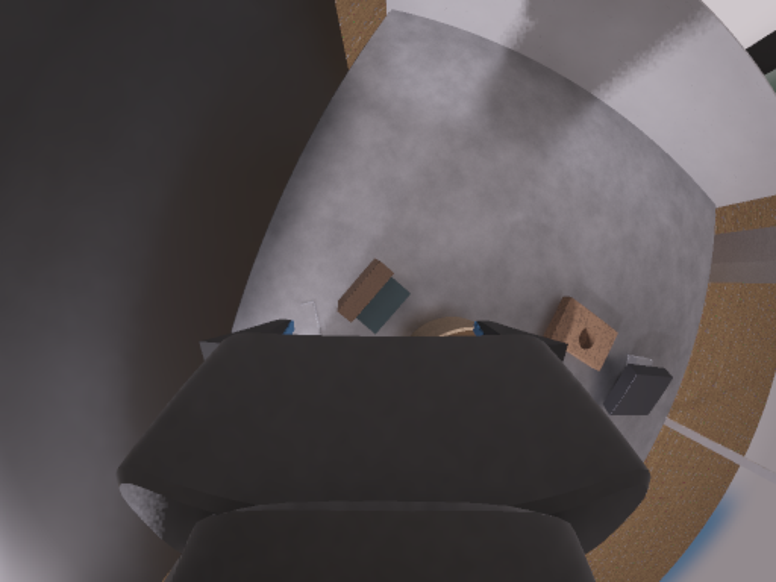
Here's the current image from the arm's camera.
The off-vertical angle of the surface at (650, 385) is 68 degrees.
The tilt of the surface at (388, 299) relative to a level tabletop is 0 degrees.
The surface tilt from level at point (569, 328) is 0 degrees.
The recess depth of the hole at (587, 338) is 2.5 cm.
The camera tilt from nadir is 2 degrees.
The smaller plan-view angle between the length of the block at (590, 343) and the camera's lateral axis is 29 degrees.
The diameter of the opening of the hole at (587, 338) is 3.9 cm.
